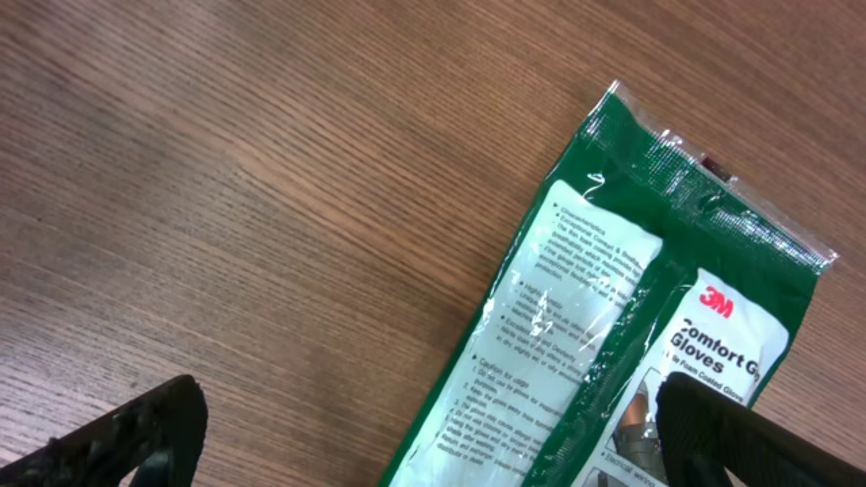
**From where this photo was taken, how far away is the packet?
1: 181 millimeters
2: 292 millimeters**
1

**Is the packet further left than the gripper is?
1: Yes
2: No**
2

